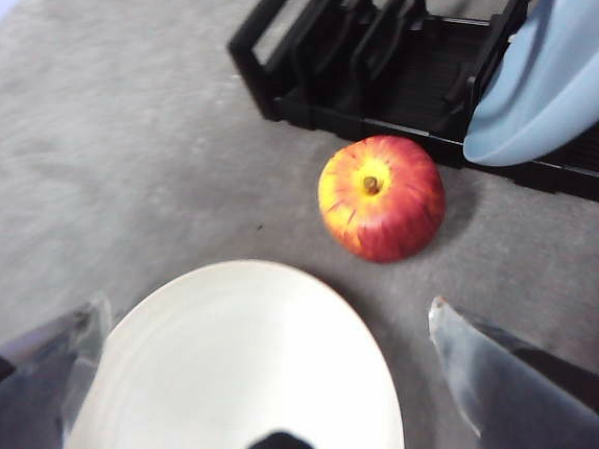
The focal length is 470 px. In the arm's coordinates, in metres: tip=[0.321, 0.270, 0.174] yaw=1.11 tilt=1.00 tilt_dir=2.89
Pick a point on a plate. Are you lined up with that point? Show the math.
Plate: pixel (245, 351)
Going straight down, the gripper lands at: (357, 420)
Error right in the image ≈ -0.067 m
Error up in the image ≈ 0.046 m
Image right, in the arm's axes = (cos(yaw), sin(yaw)) = (cos(1.11), sin(1.11)) = (0.445, 0.896)
Image up, in the arm's axes = (-sin(yaw), cos(yaw)) = (-0.896, 0.445)
Move = error right × image right + error up × image up = -0.067 × (0.445, 0.896) + 0.046 × (-0.896, 0.445) = (-0.071, -0.040) m
Target = tip + move = (0.321, 0.270) + (-0.071, -0.040) = (0.250, 0.230) m
Length of the move = √((-0.071)² + (-0.040)²) = 0.081 m
Lined up (within 0.02 m)? 0.081 ≥ 0.02, so no
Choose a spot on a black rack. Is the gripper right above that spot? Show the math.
Black rack: pixel (359, 70)
Going straight down, the gripper lands at: (357, 420)
Error right in the image ≈ 0.032 m
Error up in the image ≈ 0.188 m
Image right, in the arm's axes = (cos(yaw), sin(yaw)) = (cos(1.11), sin(1.11)) = (0.445, 0.896)
Image up, in the arm's axes = (-sin(yaw), cos(yaw)) = (-0.896, 0.445)
Move = error right × image right + error up × image up = 0.032 × (0.445, 0.896) + 0.188 × (-0.896, 0.445) = (-0.154, 0.112) m
Target = tip + move = (0.321, 0.270) + (-0.154, 0.112) = (0.167, 0.382) m
Length of the move = √((-0.154)² + 0.112²) = 0.190 m
Lined up (within 0.02 m)? 0.190 ≥ 0.02, so no
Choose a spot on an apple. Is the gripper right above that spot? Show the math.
Apple: pixel (382, 199)
Going straight down, the gripper lands at: (357, 420)
Error right in the image ≈ 0.033 m
Error up in the image ≈ 0.096 m
Image right, in the arm's axes = (cos(yaw), sin(yaw)) = (cos(1.11), sin(1.11)) = (0.445, 0.896)
Image up, in the arm's axes = (-sin(yaw), cos(yaw)) = (-0.896, 0.445)
Move = error right × image right + error up × image up = 0.033 × (0.445, 0.896) + 0.096 × (-0.896, 0.445) = (-0.071, 0.072) m
Target = tip + move = (0.321, 0.270) + (-0.071, 0.072) = (0.250, 0.342) m
Length of the move = √((-0.071)² + 0.072²) = 0.101 m
Lined up (within 0.02 m)? 0.101 ≥ 0.02, so no
